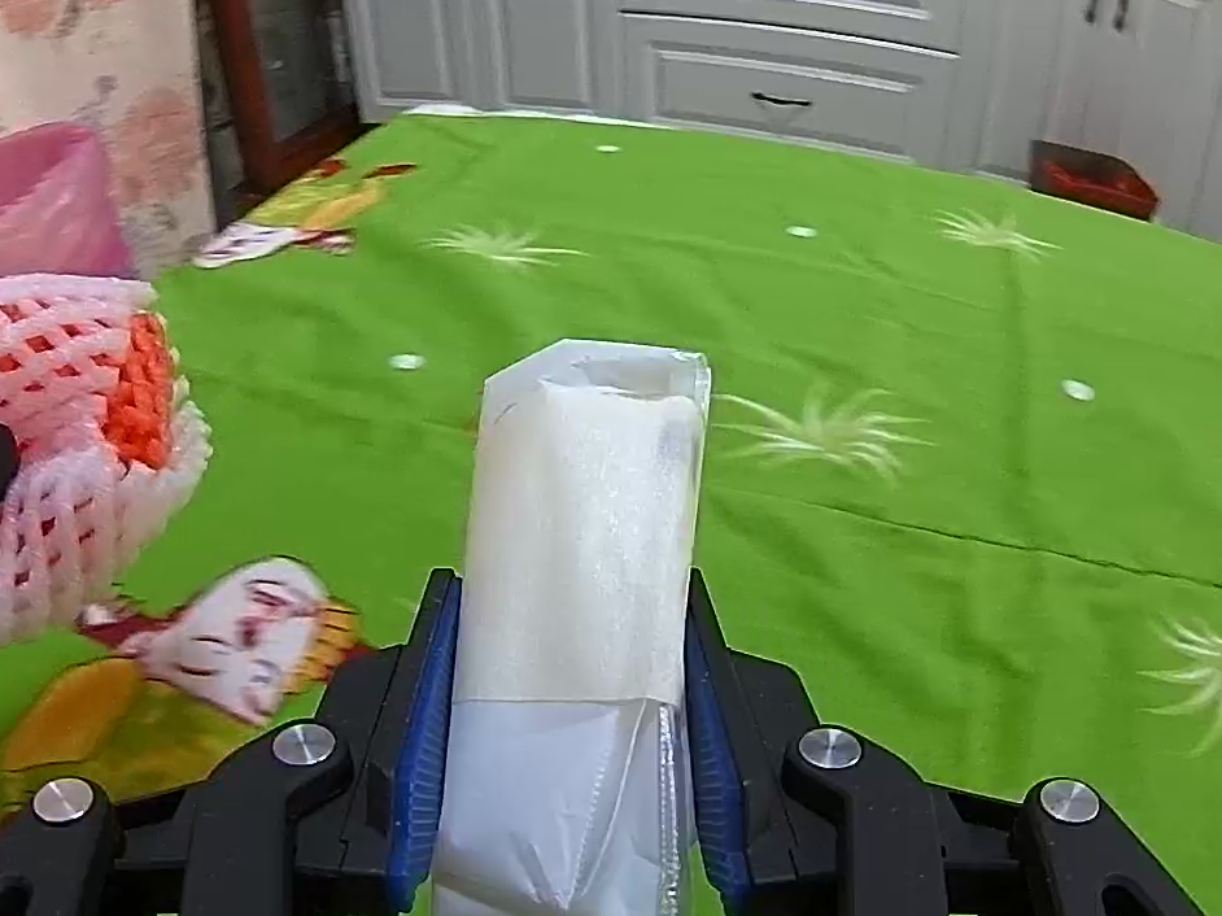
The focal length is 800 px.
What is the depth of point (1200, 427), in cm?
25.1
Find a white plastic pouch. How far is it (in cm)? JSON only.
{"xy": [566, 805], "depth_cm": 8.5}
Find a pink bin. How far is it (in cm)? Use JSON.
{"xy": [25, 201], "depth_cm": 31.4}
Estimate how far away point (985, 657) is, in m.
0.19
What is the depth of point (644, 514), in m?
0.11
